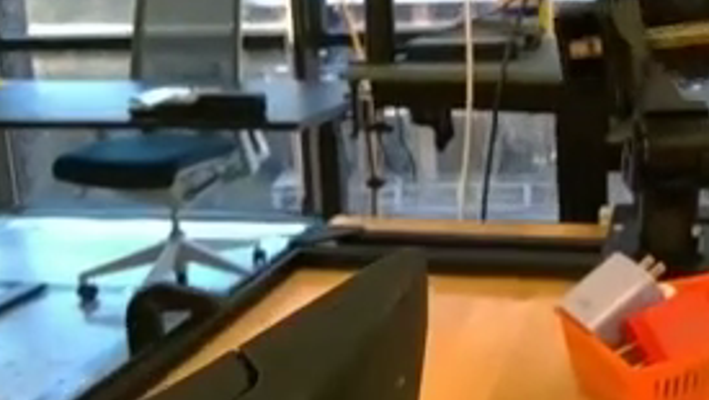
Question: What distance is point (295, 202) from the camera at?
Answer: 370 cm

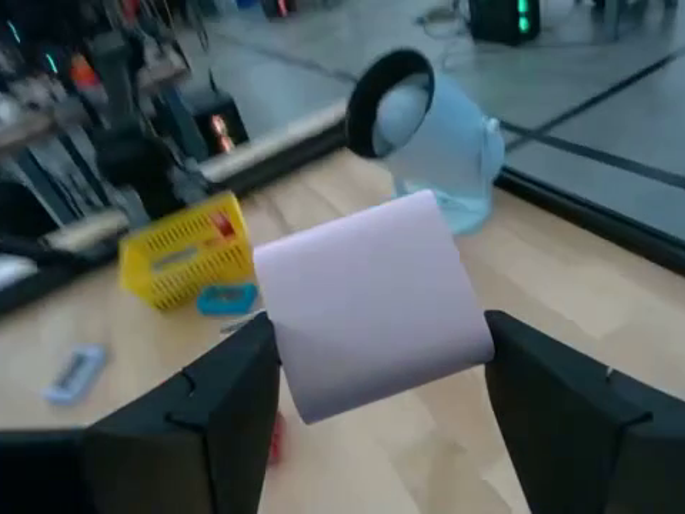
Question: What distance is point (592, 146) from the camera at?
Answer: 203 cm

